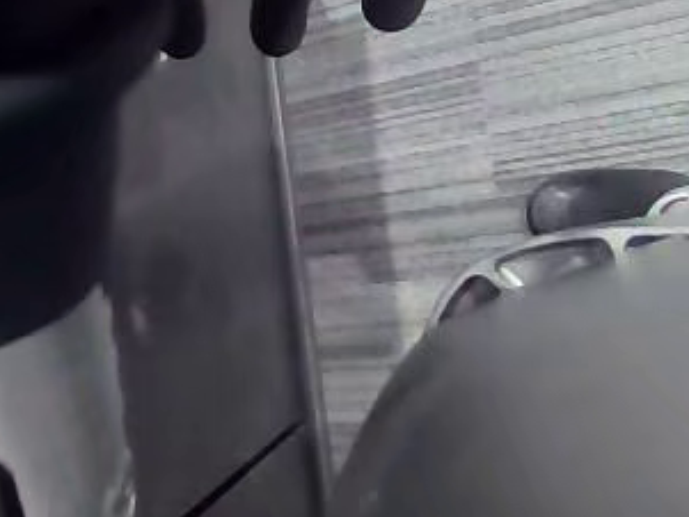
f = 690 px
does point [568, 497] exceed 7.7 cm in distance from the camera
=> yes
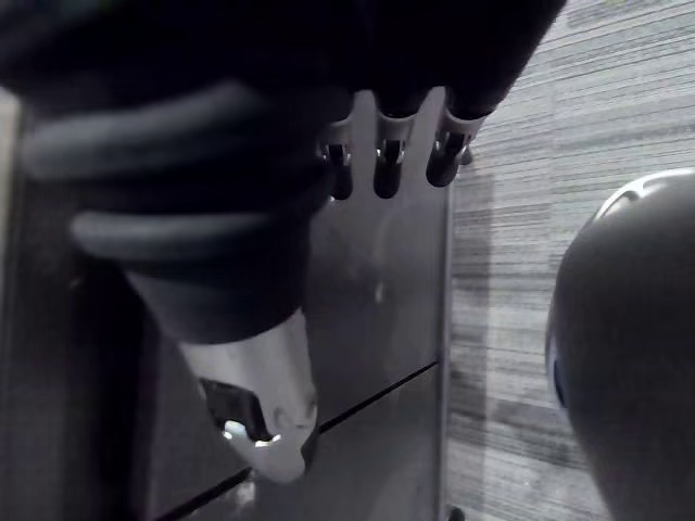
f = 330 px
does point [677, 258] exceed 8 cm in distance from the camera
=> yes
